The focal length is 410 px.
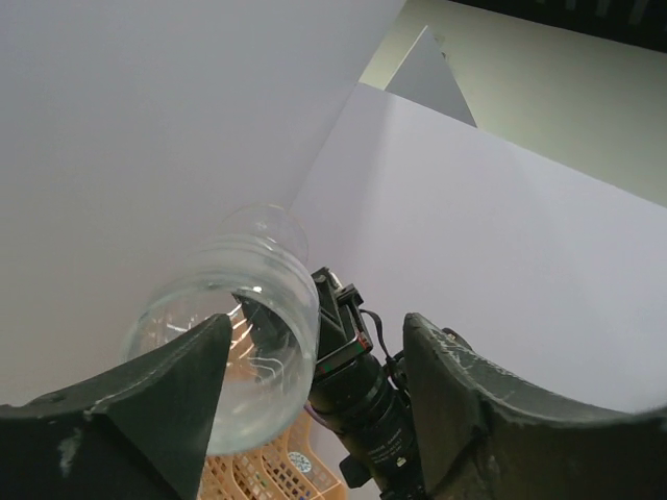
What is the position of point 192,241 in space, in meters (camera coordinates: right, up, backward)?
(-0.315, 0.027, -0.869)

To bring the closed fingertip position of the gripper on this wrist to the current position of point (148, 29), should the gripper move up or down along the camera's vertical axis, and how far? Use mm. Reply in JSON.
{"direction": "up", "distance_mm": 357}

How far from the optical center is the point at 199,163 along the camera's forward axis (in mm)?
784

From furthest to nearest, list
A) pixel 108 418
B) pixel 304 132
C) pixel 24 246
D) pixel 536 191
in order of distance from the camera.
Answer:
pixel 304 132
pixel 536 191
pixel 24 246
pixel 108 418

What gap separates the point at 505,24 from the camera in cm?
211.7

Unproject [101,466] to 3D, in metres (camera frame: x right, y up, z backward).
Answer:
(-0.039, -0.035, -0.066)

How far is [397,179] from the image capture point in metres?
0.976

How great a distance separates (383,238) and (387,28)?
1.767 ft

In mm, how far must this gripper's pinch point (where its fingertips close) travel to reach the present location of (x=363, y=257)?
843

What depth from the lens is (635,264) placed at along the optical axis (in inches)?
30.71

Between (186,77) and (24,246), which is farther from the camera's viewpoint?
(186,77)

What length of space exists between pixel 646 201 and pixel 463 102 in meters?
0.790

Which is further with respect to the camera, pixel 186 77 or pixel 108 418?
pixel 186 77

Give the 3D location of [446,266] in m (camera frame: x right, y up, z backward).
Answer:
(0.242, -0.028, -0.911)

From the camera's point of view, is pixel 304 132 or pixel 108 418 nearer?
pixel 108 418

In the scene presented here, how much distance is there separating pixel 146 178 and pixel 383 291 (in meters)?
0.554

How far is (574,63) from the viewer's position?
1.950 meters

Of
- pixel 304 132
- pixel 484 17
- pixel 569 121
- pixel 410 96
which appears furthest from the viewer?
pixel 484 17

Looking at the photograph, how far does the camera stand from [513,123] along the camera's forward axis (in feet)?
6.595

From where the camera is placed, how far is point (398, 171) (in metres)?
0.978

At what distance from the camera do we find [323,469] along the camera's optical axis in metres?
0.894

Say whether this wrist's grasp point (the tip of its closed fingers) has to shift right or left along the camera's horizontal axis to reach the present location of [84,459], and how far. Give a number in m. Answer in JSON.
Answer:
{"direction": "left", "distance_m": 0.031}

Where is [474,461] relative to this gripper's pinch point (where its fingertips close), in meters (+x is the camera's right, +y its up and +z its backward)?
(0.033, -0.014, 0.074)

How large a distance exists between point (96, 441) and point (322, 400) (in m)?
0.220

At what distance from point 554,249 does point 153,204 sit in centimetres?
80.2

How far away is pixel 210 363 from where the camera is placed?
0.400ft

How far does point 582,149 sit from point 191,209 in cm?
181.6
